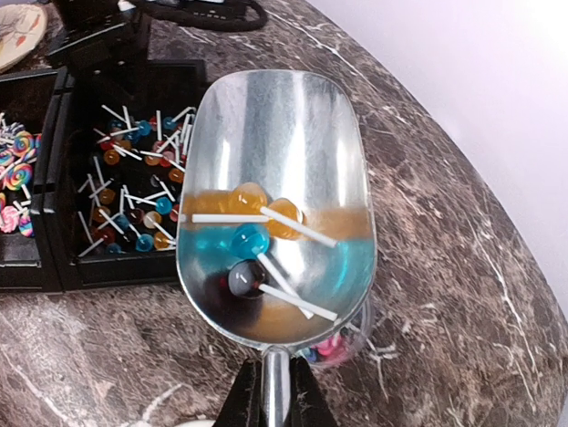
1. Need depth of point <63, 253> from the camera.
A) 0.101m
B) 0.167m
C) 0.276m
B
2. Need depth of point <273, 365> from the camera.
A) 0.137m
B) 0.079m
B
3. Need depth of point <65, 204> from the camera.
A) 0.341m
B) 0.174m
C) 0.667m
B
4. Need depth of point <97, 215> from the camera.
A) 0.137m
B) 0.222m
B
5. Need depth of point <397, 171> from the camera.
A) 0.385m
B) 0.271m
A
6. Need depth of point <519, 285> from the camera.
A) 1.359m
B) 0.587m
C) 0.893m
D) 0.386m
D
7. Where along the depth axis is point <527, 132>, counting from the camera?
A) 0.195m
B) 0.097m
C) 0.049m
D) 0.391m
D
